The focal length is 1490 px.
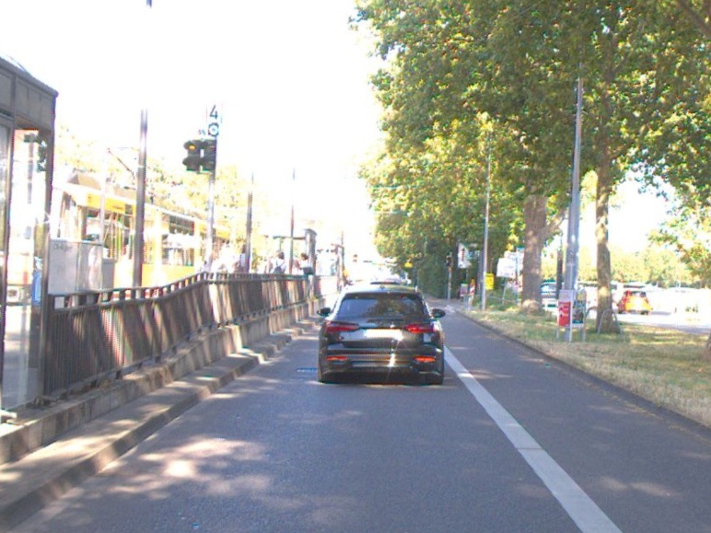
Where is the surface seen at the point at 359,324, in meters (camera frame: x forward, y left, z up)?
(20.96, -0.06, -0.77)

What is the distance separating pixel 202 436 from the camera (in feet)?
45.9

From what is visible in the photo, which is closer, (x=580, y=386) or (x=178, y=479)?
(x=178, y=479)

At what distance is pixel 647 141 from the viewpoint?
39.5m

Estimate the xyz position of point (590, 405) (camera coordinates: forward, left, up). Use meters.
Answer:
(18.39, -2.93, -1.65)

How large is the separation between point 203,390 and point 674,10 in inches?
690

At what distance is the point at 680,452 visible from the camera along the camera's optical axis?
13.2 meters

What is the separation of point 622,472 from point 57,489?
4403 mm

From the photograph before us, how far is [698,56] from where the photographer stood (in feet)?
109

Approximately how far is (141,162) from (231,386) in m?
3.60

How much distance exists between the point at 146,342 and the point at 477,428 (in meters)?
4.91

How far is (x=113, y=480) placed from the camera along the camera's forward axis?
11102mm

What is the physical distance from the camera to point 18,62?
12.3 m

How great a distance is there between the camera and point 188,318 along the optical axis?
21.7m

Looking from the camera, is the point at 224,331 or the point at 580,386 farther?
the point at 224,331

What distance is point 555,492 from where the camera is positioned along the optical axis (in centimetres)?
1043

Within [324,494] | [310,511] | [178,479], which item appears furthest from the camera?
[178,479]

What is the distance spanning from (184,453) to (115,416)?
5.99ft

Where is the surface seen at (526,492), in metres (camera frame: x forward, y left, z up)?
(10.57, -1.22, -1.53)

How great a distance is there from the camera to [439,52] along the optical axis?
139 ft

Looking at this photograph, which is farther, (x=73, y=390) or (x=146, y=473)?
(x=73, y=390)

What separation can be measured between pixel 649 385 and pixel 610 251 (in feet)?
78.8

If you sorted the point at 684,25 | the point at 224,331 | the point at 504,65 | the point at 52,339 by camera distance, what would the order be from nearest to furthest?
1. the point at 52,339
2. the point at 224,331
3. the point at 684,25
4. the point at 504,65
